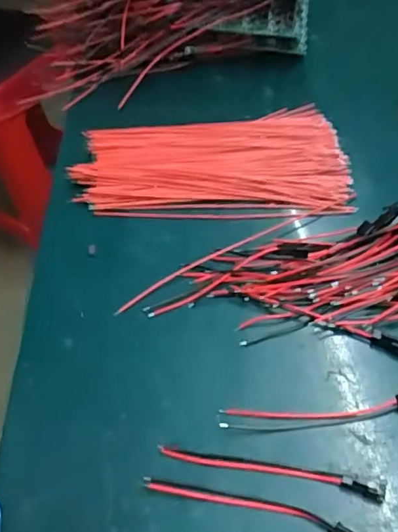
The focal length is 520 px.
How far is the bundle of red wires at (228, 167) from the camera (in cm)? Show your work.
Endpoints: (67, 175), (347, 156)
Actual size ≈ 20.3 cm
Apparent size = √((347 − 67)² + (175 − 156)²) = 281 px
Depth = focal length × actual size / apparent size = 520 × 20.3 / 281 = 37.6 cm
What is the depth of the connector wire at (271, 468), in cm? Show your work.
Endpoints: (159, 445), (384, 494)
Actual size ≈ 10.4 cm
Apparent size = √((384 − 159)² + (494 − 445)²) = 230 px
Depth = focal length × actual size / apparent size = 520 × 10.4 / 230 = 23.5 cm
